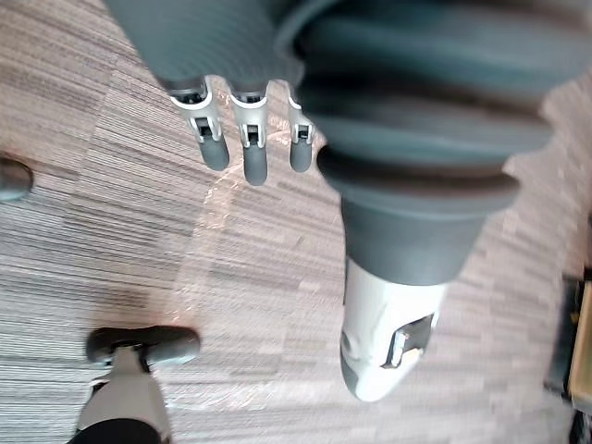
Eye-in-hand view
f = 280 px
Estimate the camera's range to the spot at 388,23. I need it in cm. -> ~4.4 centimeters
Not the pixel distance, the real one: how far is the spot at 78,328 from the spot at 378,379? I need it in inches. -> ~23.3 inches
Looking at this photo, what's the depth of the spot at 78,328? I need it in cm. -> ~50.3 centimeters
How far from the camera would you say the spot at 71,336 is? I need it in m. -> ~0.498 meters
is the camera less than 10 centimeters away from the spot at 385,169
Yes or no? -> Yes
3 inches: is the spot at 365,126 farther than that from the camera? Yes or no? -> No
